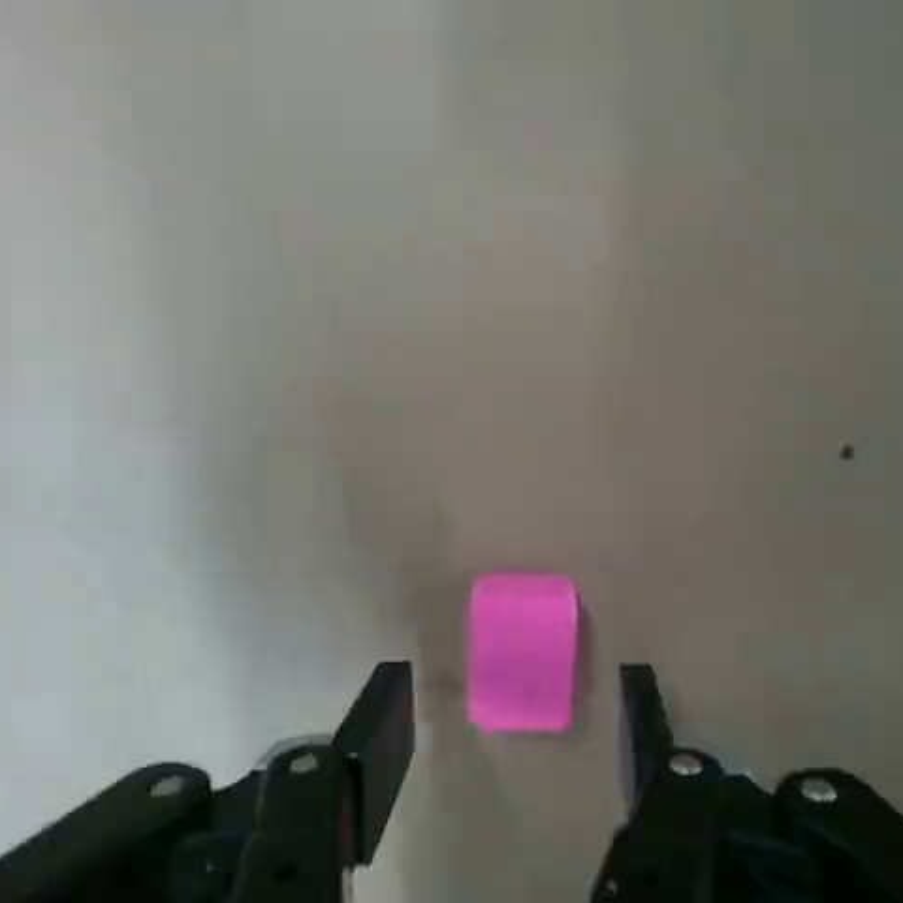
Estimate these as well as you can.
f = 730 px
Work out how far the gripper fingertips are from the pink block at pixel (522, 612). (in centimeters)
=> about 1.8 centimeters
